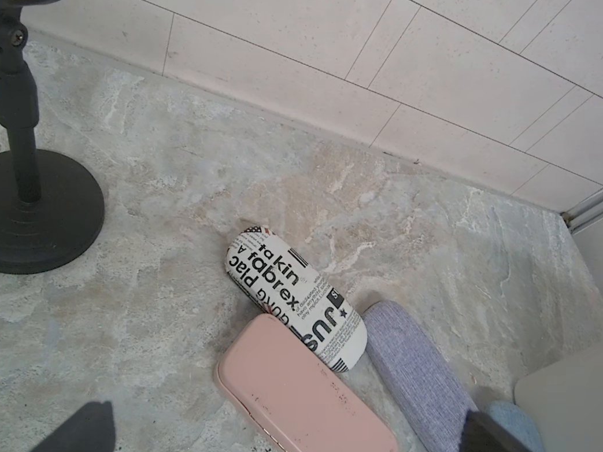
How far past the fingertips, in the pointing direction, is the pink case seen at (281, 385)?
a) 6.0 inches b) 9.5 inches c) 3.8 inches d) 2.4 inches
a
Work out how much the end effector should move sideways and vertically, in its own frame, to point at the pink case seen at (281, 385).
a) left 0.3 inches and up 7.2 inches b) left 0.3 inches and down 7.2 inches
b
